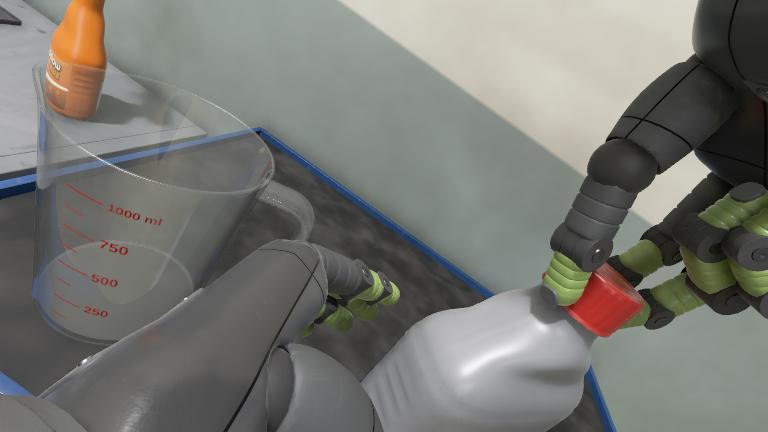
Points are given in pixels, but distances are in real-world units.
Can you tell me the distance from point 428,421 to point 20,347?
242mm

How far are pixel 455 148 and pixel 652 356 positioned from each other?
1.508 feet

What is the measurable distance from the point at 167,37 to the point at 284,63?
212mm

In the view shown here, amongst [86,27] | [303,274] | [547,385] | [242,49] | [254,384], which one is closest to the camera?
[254,384]

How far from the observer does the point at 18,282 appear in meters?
0.240

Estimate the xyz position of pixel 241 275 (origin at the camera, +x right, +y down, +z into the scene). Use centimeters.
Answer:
(-4.3, 1.8, 10.8)

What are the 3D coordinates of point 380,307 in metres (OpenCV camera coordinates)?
(-0.004, 0.109, 0.427)

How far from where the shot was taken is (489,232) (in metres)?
0.572

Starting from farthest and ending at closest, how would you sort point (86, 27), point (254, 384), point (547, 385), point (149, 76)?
point (149, 76)
point (86, 27)
point (547, 385)
point (254, 384)

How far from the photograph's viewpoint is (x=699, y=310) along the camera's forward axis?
0.534 m

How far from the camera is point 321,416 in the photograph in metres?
0.089

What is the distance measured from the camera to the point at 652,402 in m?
0.604

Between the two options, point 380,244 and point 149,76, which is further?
point 149,76

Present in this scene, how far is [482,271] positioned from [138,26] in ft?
2.302

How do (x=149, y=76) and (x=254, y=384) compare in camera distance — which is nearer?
(x=254, y=384)

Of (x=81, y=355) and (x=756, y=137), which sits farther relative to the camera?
(x=81, y=355)

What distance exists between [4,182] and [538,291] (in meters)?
0.387

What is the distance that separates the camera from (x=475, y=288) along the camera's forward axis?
601 mm

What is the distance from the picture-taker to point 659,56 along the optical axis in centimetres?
44.3

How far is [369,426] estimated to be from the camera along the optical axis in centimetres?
9.9

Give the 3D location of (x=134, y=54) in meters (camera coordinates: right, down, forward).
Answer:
(-0.428, -0.277, 0.618)

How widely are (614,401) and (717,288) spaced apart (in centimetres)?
62.7

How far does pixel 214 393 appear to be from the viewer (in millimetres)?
71
